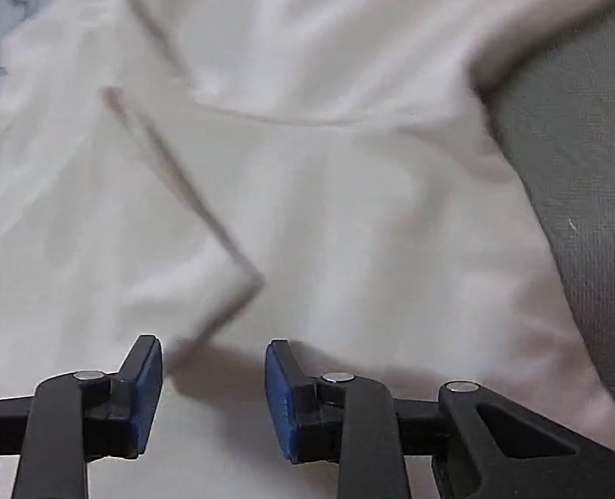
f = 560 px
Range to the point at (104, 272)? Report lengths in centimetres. 21.0 centimetres or so.
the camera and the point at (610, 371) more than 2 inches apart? yep
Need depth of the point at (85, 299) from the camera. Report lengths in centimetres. I'd estimate 21.0 centimetres.
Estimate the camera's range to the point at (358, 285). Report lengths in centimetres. I'd say 16.8 centimetres.
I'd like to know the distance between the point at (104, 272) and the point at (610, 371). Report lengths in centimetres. It's about 18.0 centimetres.
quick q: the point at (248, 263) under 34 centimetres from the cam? yep
